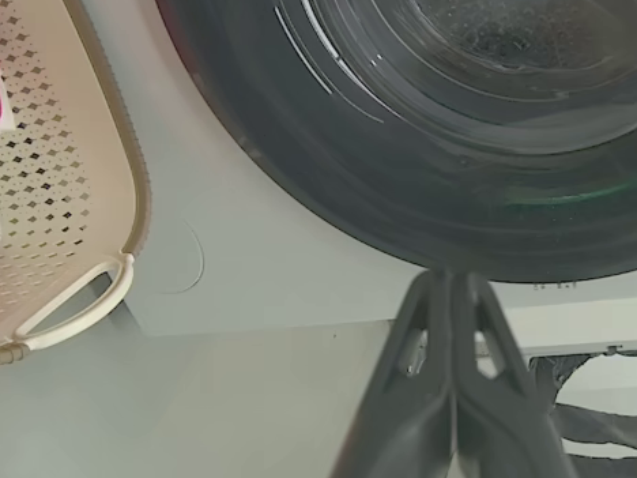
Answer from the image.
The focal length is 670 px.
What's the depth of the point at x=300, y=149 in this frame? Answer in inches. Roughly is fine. 18 in from the camera.
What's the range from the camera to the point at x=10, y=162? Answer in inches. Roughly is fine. Its depth is about 20 in.
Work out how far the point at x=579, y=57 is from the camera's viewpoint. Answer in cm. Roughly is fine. The point at x=579, y=57 sits about 43 cm away.
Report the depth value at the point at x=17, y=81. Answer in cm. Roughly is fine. 49 cm, roughly.
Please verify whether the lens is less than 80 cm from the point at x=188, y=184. yes
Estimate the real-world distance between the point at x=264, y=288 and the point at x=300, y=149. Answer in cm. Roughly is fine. Straight line: 17 cm.
